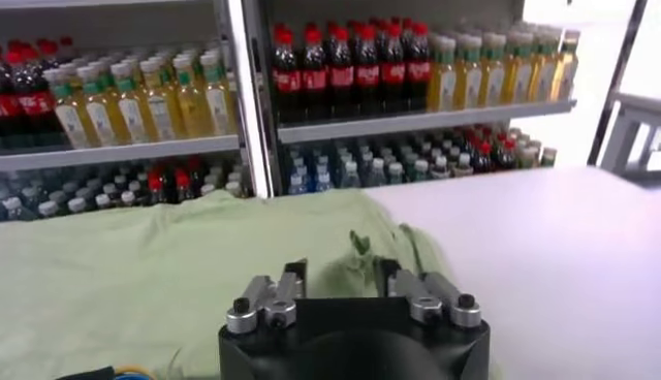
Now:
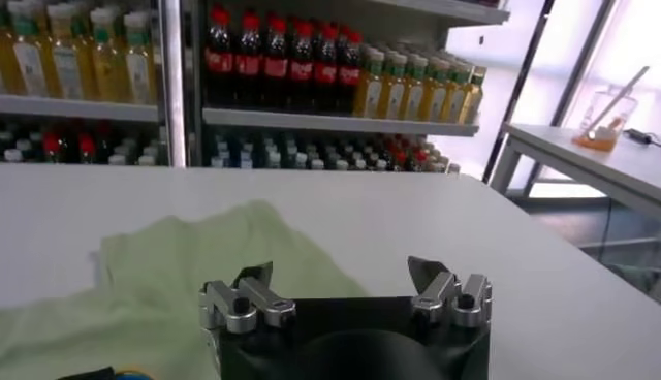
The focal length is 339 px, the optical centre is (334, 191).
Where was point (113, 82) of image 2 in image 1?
[197, 118]
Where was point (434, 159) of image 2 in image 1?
[524, 144]
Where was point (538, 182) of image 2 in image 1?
[656, 151]
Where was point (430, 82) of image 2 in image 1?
[511, 60]
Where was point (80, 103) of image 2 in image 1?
[172, 143]
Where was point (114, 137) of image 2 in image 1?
[203, 168]
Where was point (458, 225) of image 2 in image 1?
[589, 233]
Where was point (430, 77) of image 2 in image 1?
[510, 55]
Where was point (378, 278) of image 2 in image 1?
[506, 312]
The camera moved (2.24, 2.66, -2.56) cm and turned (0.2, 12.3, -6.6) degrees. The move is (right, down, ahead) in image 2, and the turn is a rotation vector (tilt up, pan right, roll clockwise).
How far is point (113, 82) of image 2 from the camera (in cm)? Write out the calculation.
In image 1: (197, 118)
Lens distortion: small
Without the rotation = (197, 118) rotated by (-0.2, -12.3, 6.6) degrees = (114, 89)
Parallax in y = 89 - 82 = 7 px, too small to triangulate
Depth by eye ≈ 82.5 cm
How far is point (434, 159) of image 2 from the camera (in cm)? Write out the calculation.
In image 1: (524, 144)
Lens distortion: small
Without the rotation = (524, 144) rotated by (-0.2, -12.3, 6.6) degrees = (441, 166)
Parallax in x = 441 - 434 = 7 px, too small to triangulate
Depth by eye ≈ 121.9 cm
